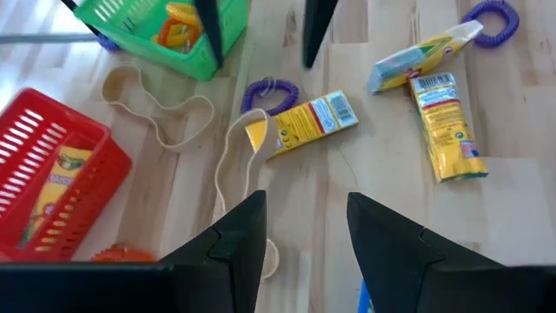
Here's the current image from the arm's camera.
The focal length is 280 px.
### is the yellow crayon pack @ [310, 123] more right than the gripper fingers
Yes.

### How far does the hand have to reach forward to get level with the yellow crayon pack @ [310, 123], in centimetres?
It's 15.0 cm.

